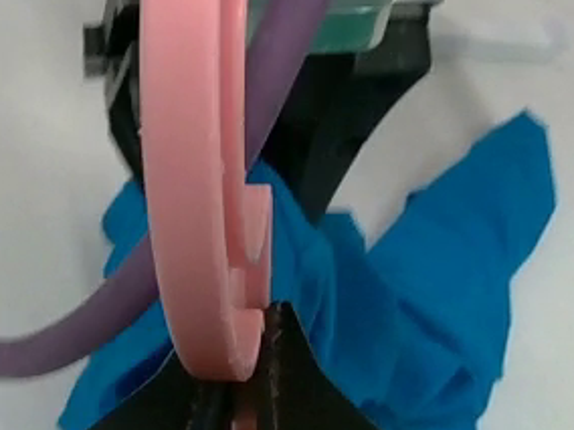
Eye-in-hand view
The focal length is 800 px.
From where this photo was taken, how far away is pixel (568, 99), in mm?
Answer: 641 millimeters
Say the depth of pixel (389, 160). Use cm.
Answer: 53.4 centimeters
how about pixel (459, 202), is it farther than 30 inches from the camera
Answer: no
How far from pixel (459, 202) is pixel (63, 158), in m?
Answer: 0.233 meters
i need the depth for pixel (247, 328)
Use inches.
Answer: 4.3 inches
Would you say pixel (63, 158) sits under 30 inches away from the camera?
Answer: yes
